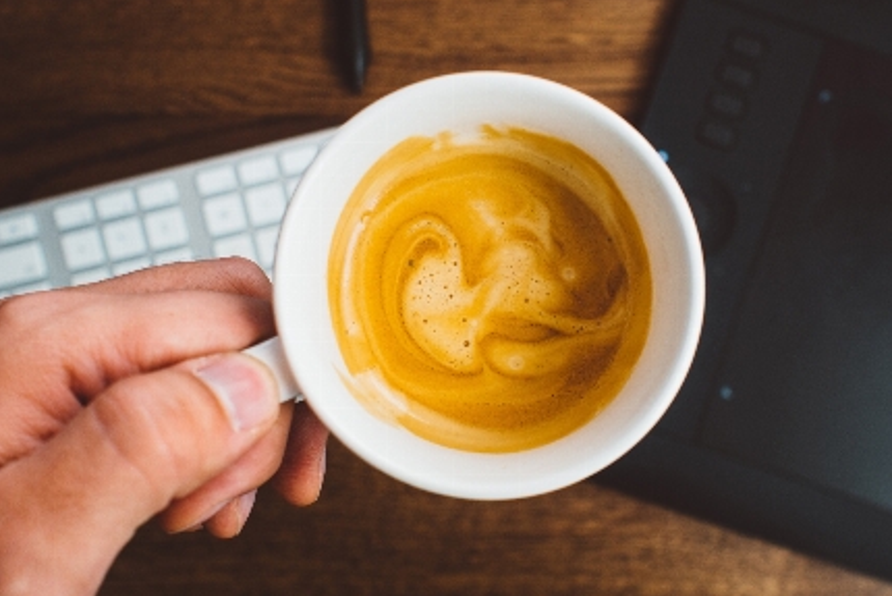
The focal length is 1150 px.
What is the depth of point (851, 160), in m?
0.284
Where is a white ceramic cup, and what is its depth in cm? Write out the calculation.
Pixel: (459, 117)
Edges: (252, 349), (700, 250)
Apparent size = √((700 - 252)² + (349 - 250)²) = 459 px
True size ≈ 8.7 cm
Distance = focal length · true size / apparent size = 1150 · 8.7 / 459 = 21.8 cm
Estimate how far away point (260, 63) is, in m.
0.289
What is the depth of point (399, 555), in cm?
28.4
